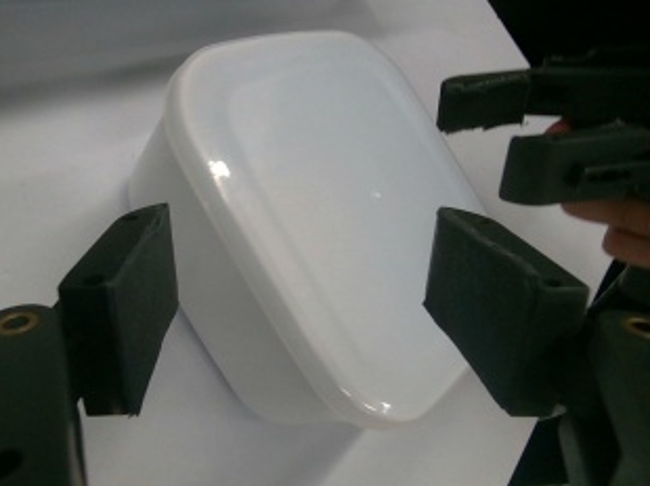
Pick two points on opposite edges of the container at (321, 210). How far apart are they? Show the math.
Real span ~ 12.0 cm
Edge pixels: (213, 47), (421, 415)
Span in the image = sqrt((421 - 213)**2 + (415 - 47)**2) = 423 px
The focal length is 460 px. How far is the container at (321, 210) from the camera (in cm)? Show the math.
Distance = focal length * real span / span in the image = 460 * 12.0 / 423 = 13.0 cm
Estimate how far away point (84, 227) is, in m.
0.16
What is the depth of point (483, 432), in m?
0.24
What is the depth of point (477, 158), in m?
0.33
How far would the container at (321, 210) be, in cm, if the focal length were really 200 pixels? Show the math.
Distance = focal length * real span / span in the image = 200 * 12.0 / 423 = 5.7 cm
